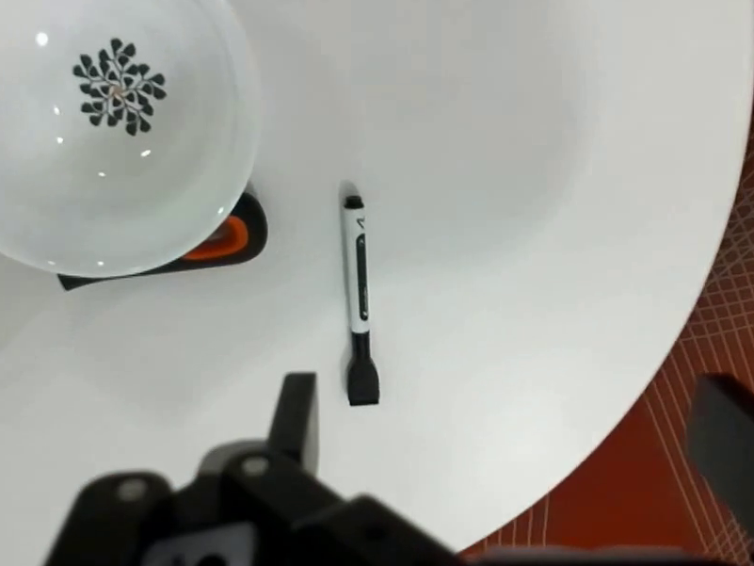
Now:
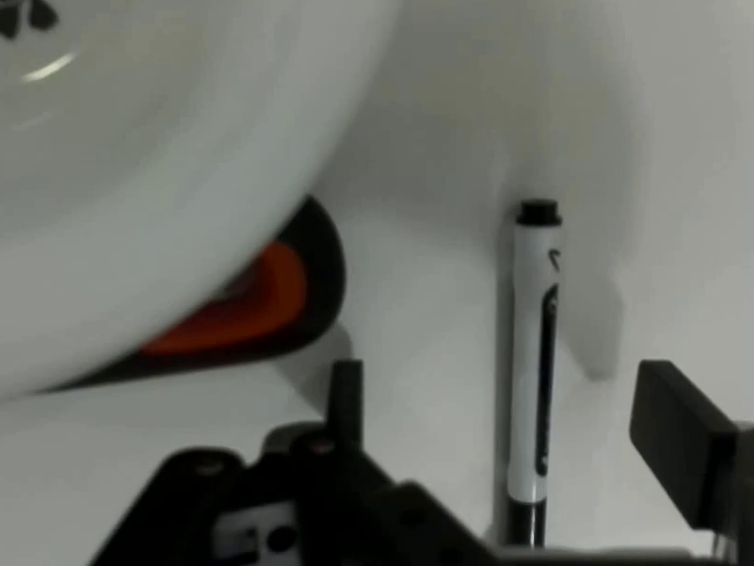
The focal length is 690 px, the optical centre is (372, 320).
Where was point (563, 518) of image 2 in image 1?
[378, 340]
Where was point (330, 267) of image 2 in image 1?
[259, 226]
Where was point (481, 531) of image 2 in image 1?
[341, 348]
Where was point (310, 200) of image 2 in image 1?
[249, 197]
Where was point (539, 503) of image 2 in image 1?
[365, 333]
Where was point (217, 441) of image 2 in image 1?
[216, 300]
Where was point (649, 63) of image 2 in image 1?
[399, 136]
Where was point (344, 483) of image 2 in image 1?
on the gripper
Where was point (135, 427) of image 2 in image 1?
[180, 292]
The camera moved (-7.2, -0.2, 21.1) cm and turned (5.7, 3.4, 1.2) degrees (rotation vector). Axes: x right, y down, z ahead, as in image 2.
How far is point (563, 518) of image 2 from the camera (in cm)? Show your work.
In image 1: (378, 340)
Lens distortion: small
With the camera's turn undone = (378, 340) rotated by (-5.7, -3.4, -1.2) degrees = (338, 410)
Shift in x = 338 − 563 = -225 px
Pixels from centre = 338 − 372 = -34 px
Depth = (focal length × move right − pixels from centre × move ahead) / shift = (690 × (-7.2) − (-34) × 21.1) / (-225) = (-4968 − (-717.4)) / (-225) = -4250.6 / (-225) = 18.9 cm
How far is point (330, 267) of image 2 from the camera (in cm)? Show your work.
In image 1: (259, 226)
Lens distortion: small
With the camera's turn undone = (259, 226) rotated by (-5.7, -3.4, -1.2) degrees = (216, 297)
Shift in x = 216 − 330 = -114 px
Pixels from centre = 216 − 372 = -156 px
Depth = (focal length × move right − pixels from centre × move ahead) / shift = (690 × (-7.2) − (-156) × 21.1) / (-114) = (-4968 − (-3291.6)) / (-114) = -1676.4 / (-114) = 14.7 cm
